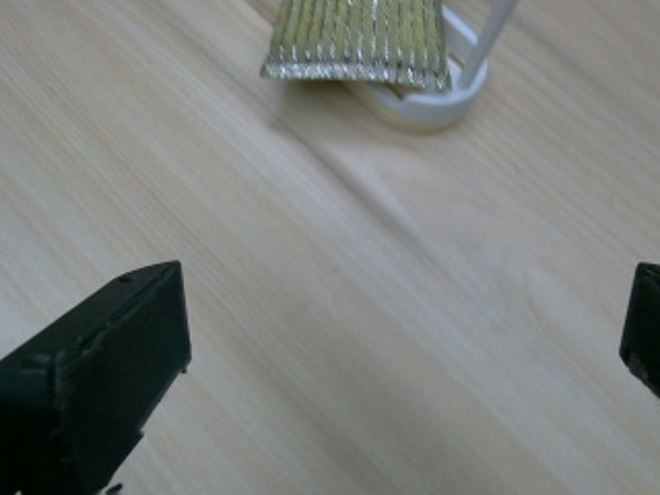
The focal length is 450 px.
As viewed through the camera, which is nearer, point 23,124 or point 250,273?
point 250,273

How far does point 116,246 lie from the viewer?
218 millimetres

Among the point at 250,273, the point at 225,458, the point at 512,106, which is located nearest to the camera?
the point at 225,458

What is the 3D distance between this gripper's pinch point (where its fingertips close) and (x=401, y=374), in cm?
10.7

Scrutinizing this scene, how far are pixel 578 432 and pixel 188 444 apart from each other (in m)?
0.174

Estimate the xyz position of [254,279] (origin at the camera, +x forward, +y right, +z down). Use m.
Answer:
(0.215, -0.035, 0.015)

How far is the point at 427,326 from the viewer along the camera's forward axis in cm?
21.2

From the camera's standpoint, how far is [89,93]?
0.246m

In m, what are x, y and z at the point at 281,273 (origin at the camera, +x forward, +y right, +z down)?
(0.217, -0.023, 0.012)

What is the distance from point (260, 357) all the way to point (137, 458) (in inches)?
2.45

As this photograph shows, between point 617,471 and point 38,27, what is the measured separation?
1.226 ft

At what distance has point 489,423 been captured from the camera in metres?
0.198

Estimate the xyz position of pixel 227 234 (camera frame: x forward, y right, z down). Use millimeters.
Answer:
(223, -49, -7)

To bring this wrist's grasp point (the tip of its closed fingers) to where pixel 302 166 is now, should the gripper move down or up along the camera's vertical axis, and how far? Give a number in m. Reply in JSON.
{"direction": "up", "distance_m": 0.049}

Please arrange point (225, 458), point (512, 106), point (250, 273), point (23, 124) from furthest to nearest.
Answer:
point (512, 106) → point (23, 124) → point (250, 273) → point (225, 458)

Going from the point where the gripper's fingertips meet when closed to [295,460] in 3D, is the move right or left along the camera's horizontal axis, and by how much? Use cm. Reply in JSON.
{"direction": "left", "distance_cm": 3.1}

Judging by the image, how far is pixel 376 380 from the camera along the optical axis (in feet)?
0.664

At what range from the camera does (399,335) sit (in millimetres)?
210

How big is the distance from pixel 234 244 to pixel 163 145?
0.067 meters

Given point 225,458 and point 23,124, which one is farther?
point 23,124

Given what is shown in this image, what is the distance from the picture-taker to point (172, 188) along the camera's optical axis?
229mm

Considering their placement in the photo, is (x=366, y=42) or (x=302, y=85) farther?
(x=302, y=85)

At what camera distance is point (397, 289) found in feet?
0.713

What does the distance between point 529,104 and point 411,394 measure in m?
0.184

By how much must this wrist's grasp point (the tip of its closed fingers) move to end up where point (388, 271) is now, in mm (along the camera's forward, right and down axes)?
(109, 12, 5)

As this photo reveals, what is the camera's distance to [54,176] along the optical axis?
22.8 centimetres

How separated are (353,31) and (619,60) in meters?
0.186
